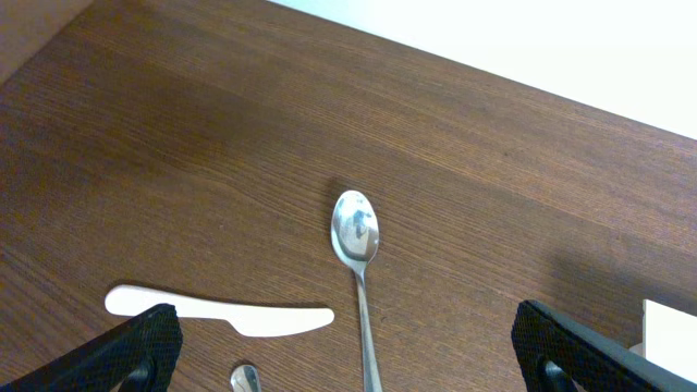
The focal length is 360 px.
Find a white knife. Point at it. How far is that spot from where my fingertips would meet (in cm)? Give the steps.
Where the fingertips would meet: pixel (346, 322), depth: about 9.5 cm
White knife: pixel (259, 321), depth: about 27.6 cm
Forward = object depth - fingertip depth = 27.6 - 9.5 = 18.1 cm
Right of the fingertips: about -7.0 cm
Down from the fingertips: about 6.4 cm
Total distance = sqrt(forward^2 + right^2 + down^2) = sqrt(18.1^2 + (-7.0)^2 + 6.4^2) = 20.4 cm
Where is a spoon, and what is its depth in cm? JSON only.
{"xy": [354, 219], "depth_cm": 29.6}
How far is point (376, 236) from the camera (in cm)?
30.0
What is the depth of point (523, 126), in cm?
37.6
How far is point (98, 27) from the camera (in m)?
0.410
